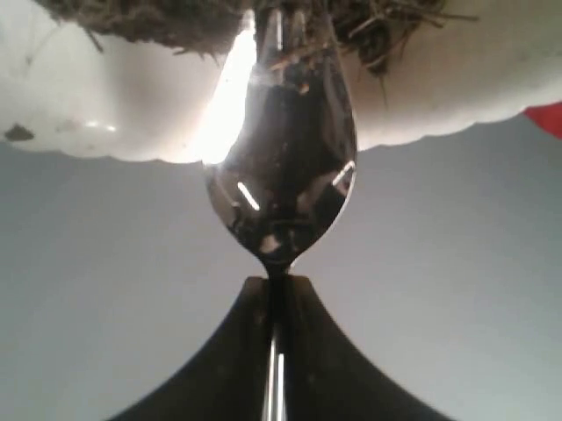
As for the scalloped pot at (97, 105) and point (190, 159), the farther away is point (190, 159).
From where the picture was taken, point (422, 210) is about 23.4 inches away.
When the soil at (386, 21) and point (176, 388) are compared by distance to the camera, the closer is point (176, 388).
Taking point (469, 88) as the reference, point (184, 196) is farther away by 20.8 inches.
The soil at (386, 21) and the spoon at (281, 167) sit about 1.8 inches from each other.
Measured from the camera, point (488, 51) is 3.8 inches away.
Measured from the camera, the spoon at (281, 167) is 4.2 inches away.
Looking through the camera, point (453, 127) is about 4.5 inches away.
